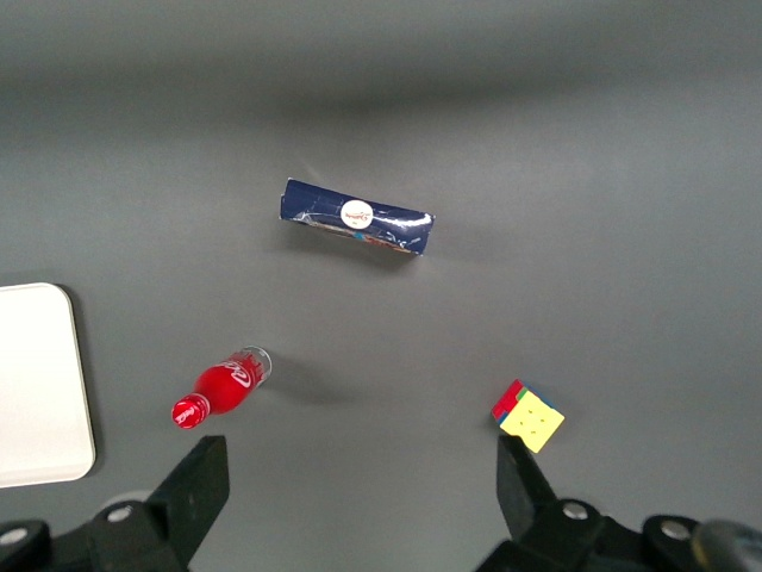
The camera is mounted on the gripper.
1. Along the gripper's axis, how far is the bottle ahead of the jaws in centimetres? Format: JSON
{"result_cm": 31.2}
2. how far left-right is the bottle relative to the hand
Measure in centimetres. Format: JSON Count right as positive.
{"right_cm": -16.3}
